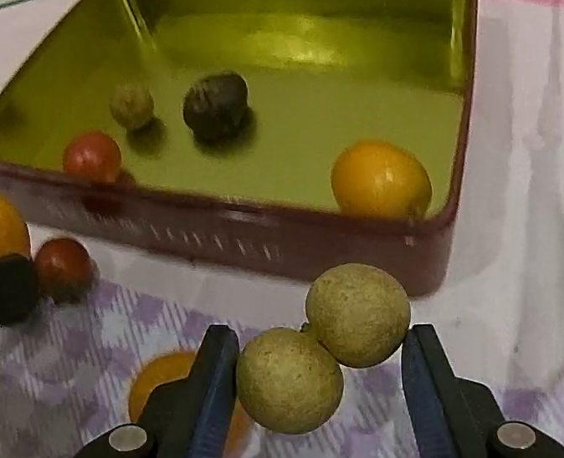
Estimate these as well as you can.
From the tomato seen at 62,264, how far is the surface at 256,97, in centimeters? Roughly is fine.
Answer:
14 centimeters.
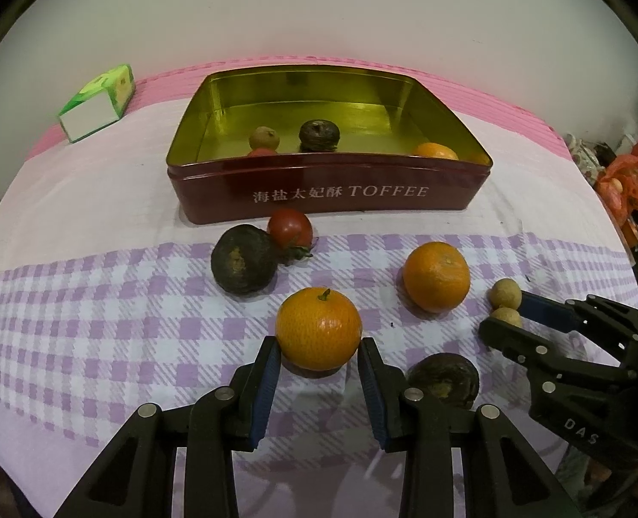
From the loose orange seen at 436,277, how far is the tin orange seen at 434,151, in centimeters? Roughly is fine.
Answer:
12 centimeters.
